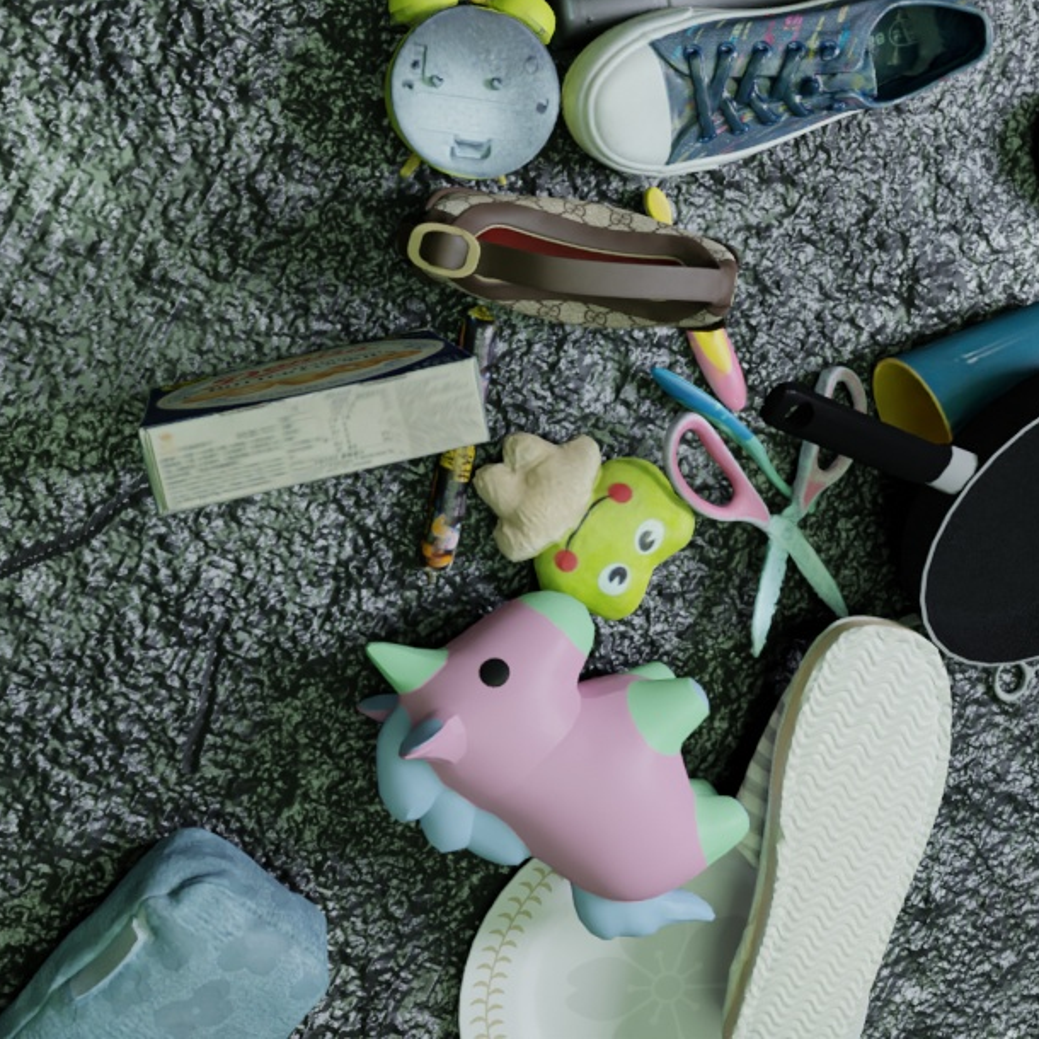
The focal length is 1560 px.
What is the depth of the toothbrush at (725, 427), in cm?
87.9
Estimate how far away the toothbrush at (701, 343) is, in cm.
85.8
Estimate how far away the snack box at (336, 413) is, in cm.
73.2
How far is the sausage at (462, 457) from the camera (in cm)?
82.4
